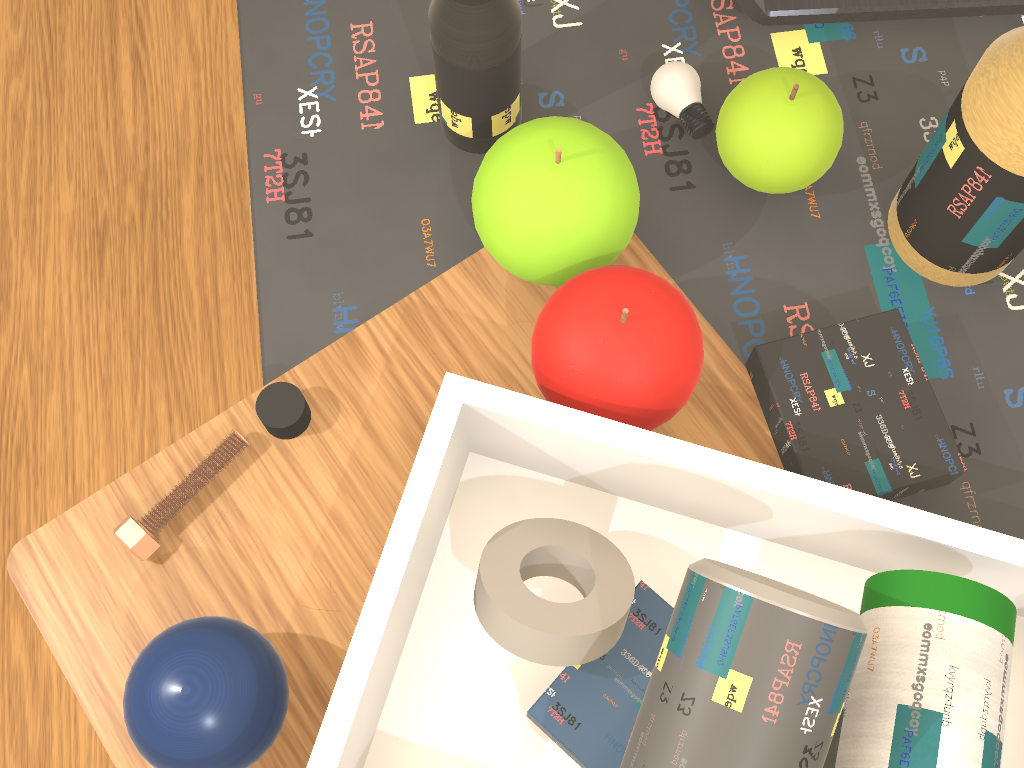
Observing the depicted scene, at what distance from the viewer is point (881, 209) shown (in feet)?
1.95

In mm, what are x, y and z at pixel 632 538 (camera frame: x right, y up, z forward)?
(56, -71, 532)

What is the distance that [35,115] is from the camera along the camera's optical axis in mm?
1326

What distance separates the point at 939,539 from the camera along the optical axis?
0.46 metres

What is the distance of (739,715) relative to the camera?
1.249 feet

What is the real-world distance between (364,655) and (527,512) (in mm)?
121

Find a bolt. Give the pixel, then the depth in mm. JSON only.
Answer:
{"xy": [145, 530], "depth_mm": 523}

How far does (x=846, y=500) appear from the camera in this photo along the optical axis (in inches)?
18.25

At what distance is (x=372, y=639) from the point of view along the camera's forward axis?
44.6cm

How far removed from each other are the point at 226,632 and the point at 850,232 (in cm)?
36.1

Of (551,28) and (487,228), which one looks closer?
(487,228)

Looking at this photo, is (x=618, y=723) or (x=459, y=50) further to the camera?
(x=459, y=50)

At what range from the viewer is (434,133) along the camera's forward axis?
610mm

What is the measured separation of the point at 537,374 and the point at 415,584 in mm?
107

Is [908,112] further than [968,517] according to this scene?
Yes

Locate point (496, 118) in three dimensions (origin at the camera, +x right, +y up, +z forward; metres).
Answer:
(-0.008, 0.133, 0.578)

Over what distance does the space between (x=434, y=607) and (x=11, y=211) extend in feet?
3.18

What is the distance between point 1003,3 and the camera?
623 mm
